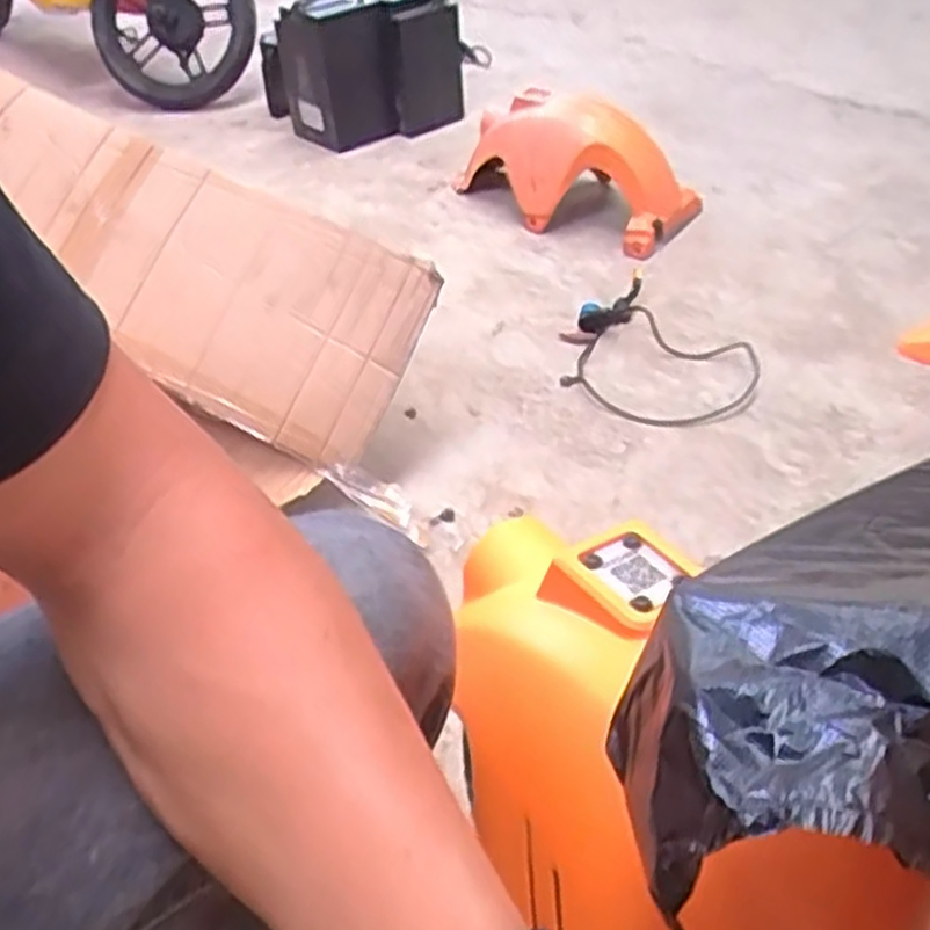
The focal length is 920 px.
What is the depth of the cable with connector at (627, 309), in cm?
121.4
